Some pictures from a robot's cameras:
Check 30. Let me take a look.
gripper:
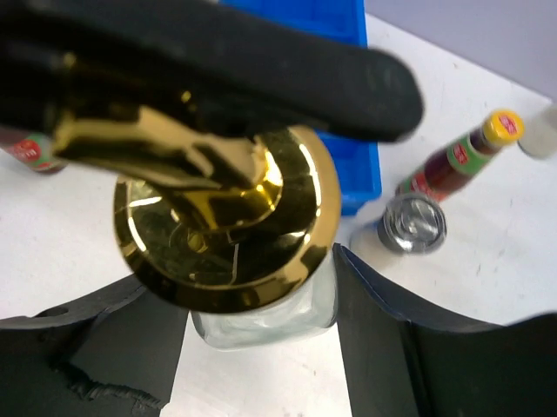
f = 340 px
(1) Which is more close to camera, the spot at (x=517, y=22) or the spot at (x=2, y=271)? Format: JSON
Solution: {"estimate": "spot at (x=2, y=271)"}
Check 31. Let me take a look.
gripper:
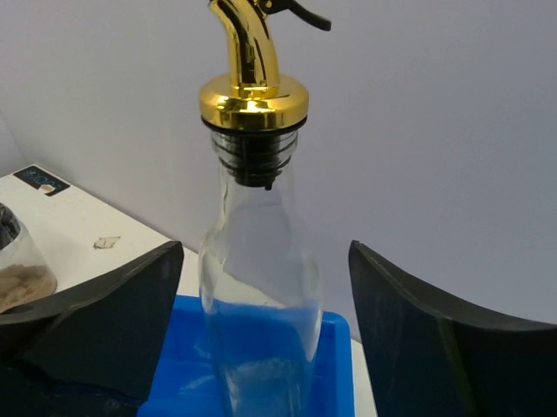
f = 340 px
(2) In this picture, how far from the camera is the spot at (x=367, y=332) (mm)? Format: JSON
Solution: {"estimate_mm": 119}
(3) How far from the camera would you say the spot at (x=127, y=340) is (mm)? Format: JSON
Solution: {"estimate_mm": 98}
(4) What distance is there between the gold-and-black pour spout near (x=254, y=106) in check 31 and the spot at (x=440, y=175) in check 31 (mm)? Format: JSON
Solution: {"estimate_mm": 158}
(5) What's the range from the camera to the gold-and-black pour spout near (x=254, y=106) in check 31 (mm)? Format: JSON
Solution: {"estimate_mm": 99}
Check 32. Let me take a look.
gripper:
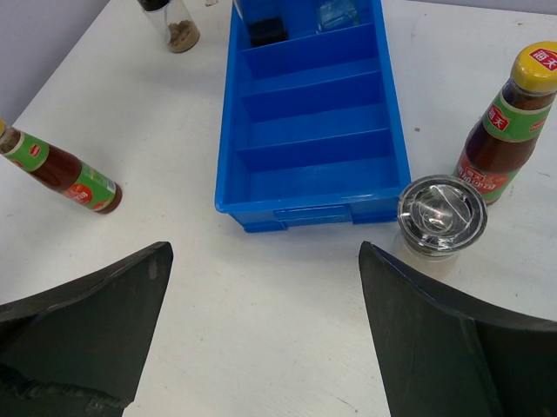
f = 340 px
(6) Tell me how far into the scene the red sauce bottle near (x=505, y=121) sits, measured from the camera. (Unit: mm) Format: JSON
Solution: {"estimate_mm": 255}
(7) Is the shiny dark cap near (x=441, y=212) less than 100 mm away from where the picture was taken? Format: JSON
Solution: {"estimate": false}
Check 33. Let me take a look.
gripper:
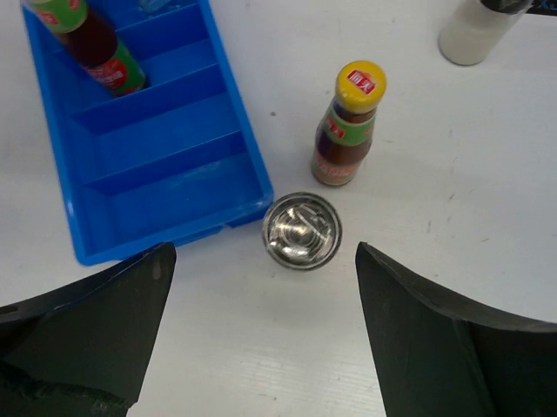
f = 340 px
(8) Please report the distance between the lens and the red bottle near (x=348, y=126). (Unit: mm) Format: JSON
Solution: {"estimate_mm": 257}
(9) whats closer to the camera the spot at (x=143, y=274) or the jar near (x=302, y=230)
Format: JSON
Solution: {"estimate": "spot at (x=143, y=274)"}
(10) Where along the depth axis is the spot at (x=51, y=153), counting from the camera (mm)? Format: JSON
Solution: {"estimate_mm": 433}
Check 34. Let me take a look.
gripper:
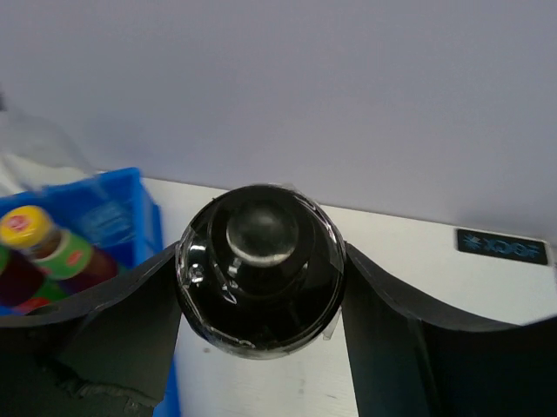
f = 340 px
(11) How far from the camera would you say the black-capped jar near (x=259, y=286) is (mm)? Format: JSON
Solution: {"estimate_mm": 109}
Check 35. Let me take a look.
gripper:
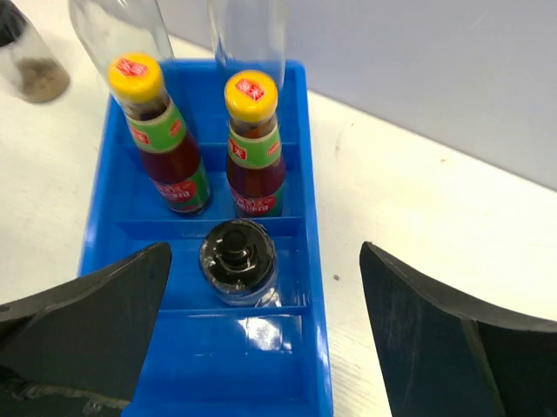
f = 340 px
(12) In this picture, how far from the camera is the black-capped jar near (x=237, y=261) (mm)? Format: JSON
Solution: {"estimate_mm": 238}
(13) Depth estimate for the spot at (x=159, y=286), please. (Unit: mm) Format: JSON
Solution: {"estimate_mm": 138}
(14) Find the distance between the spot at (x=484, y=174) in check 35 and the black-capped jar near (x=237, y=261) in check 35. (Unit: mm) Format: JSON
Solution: {"estimate_mm": 351}
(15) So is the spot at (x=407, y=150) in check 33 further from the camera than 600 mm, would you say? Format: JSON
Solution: {"estimate": false}
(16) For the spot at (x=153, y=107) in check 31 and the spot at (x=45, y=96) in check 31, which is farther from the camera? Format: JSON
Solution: {"estimate": "spot at (x=45, y=96) in check 31"}
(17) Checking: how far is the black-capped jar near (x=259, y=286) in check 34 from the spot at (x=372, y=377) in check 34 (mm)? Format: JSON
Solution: {"estimate_mm": 42}
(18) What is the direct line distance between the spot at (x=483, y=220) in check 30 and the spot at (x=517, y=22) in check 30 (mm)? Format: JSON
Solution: {"estimate_mm": 290}
